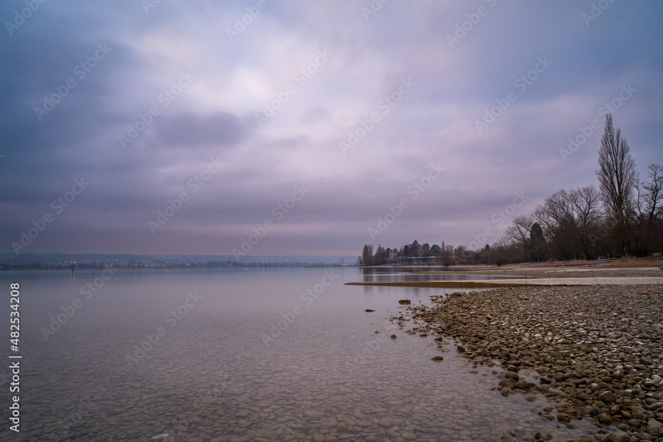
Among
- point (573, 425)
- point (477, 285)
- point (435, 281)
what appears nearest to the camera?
point (573, 425)

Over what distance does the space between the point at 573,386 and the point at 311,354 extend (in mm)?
6699

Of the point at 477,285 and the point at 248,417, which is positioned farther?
the point at 477,285

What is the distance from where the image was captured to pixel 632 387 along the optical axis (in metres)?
6.06

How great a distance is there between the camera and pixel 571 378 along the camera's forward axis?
693cm

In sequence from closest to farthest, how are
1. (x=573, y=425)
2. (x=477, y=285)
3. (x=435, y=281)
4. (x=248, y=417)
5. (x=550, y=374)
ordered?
(x=573, y=425)
(x=248, y=417)
(x=550, y=374)
(x=477, y=285)
(x=435, y=281)

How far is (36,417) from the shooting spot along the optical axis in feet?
20.7

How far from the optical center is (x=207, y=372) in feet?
29.2

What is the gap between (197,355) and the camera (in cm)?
1061

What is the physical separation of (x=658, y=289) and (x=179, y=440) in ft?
65.4

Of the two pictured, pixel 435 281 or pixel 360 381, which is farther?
pixel 435 281

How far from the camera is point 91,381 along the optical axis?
8.32 meters

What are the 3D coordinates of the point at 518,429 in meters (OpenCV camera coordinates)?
(2.94, 3.28, 5.36)

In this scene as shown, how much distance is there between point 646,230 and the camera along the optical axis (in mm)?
46531

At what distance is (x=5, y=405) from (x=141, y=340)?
6.29 m

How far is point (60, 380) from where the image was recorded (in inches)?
331

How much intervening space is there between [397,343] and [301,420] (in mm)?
6294

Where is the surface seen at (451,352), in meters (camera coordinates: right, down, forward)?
(3.58, 3.95, 10.20)

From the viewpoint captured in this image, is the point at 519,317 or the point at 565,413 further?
the point at 519,317

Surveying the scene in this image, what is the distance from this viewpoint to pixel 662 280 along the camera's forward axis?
22.0m

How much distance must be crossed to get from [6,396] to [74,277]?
272ft

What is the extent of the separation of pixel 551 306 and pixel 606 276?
21.1 m

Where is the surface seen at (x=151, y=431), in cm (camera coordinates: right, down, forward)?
(-300, 350, 567)
